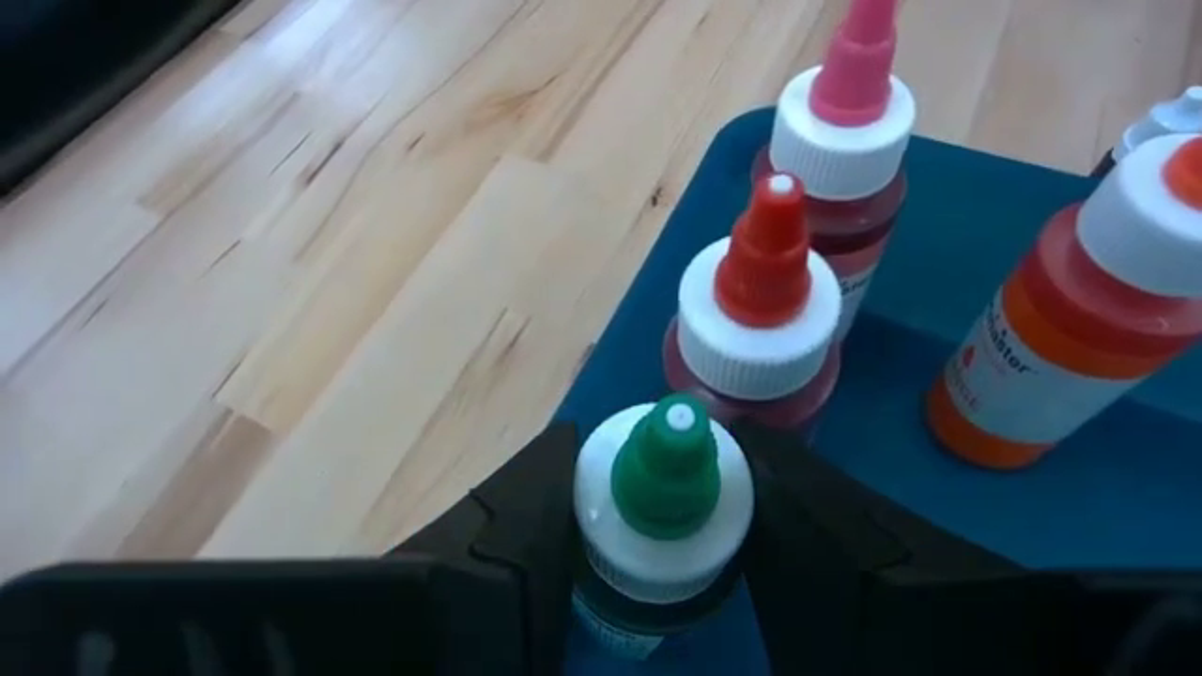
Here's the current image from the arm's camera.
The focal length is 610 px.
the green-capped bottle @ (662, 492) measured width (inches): 0.9
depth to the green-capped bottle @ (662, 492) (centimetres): 8.0
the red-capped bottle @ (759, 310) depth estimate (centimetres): 9.5
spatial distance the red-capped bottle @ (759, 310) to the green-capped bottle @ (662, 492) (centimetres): 3.3
